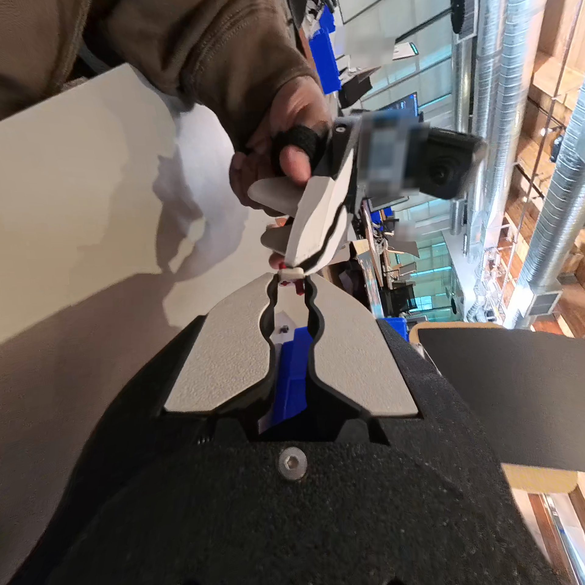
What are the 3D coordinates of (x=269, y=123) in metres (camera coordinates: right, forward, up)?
(-0.018, 0.194, 0.133)

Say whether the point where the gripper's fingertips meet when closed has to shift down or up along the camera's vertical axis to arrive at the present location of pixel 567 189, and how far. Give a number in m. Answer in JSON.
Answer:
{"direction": "up", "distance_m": 1.044}

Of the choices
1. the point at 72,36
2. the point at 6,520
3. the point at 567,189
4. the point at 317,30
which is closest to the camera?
the point at 6,520

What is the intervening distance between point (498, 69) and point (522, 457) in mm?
6016

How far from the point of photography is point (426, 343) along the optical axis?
0.618 metres

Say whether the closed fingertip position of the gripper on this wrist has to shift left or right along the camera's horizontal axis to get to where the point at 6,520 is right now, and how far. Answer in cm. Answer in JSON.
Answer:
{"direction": "left", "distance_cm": 11.6}

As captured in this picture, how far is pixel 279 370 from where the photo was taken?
0.305m

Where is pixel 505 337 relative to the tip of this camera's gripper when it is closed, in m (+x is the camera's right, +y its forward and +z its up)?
(0.518, 0.453, -0.119)

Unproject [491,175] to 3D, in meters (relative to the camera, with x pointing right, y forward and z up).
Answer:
(3.890, 4.787, 2.279)

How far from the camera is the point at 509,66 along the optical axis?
3477mm

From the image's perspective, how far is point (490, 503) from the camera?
4.9 cm

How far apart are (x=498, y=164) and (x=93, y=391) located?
246.47 inches

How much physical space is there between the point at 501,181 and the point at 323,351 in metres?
6.381

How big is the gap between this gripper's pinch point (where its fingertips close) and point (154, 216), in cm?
12.5

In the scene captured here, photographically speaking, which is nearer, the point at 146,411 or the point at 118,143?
the point at 146,411

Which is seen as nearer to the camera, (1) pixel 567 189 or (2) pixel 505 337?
(2) pixel 505 337

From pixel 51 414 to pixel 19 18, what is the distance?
0.640ft

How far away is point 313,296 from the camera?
11.0 centimetres

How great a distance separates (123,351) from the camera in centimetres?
15.1

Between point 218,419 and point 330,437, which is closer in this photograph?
point 218,419

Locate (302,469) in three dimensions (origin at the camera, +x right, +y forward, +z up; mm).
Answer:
(2, 50, -36)

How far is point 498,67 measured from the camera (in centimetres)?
395.8

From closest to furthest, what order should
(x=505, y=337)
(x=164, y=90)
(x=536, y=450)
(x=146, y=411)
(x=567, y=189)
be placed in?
(x=146, y=411) → (x=164, y=90) → (x=536, y=450) → (x=505, y=337) → (x=567, y=189)

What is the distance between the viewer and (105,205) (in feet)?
0.516

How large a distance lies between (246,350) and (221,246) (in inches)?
7.64

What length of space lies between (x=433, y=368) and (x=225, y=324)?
7.1 cm

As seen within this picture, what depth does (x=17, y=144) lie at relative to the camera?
0.125m
